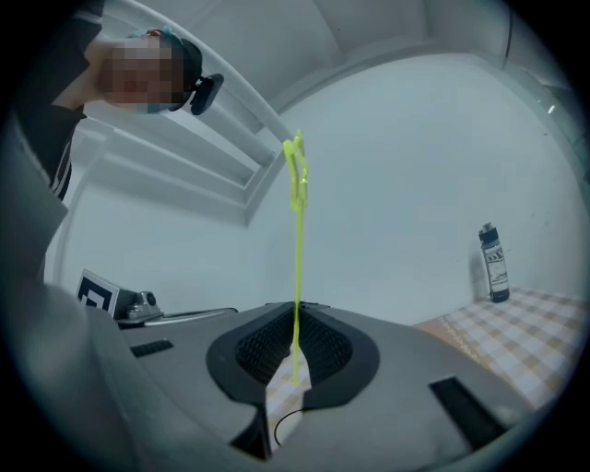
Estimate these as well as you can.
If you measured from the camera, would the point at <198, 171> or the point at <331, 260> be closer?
point at <331, 260>
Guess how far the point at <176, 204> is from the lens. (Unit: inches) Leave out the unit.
23.9
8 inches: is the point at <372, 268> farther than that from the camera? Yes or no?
yes
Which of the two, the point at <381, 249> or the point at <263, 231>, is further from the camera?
point at <263, 231>
